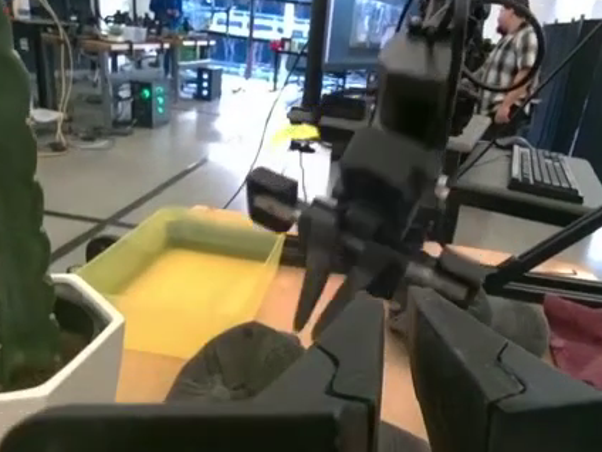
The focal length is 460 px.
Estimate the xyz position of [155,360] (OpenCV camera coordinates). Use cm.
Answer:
(-14.5, 13.5, 48.1)

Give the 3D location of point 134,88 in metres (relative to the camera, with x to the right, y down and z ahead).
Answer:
(-1.705, -1.418, 4.901)

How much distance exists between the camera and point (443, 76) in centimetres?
29.3

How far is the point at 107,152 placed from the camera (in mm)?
4032

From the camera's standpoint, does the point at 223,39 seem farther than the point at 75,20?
Yes

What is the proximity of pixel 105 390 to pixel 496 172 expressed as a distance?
1.009 m

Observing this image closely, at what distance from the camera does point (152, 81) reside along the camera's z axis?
16.191 feet

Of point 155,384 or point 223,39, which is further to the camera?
point 223,39

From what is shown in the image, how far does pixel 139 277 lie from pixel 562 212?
2.701 feet

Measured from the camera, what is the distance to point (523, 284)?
26.53 inches

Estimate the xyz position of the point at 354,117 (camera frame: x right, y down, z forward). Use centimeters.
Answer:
(13.6, -27.2, 114.0)

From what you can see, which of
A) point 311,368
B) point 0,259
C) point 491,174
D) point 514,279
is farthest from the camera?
point 491,174

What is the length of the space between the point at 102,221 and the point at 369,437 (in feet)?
9.725

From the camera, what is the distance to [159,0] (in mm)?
5210

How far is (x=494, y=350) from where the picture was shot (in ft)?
0.228

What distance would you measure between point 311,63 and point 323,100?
0.111 m

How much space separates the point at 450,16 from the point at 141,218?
2.775 metres

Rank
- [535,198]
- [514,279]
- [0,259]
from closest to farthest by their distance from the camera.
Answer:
1. [0,259]
2. [514,279]
3. [535,198]

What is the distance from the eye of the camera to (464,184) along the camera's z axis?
101.3 centimetres

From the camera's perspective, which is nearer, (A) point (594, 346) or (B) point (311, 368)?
(B) point (311, 368)

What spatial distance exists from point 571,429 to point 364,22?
4.067ft

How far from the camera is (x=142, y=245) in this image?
64.0cm

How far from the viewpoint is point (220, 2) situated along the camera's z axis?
5.269 meters
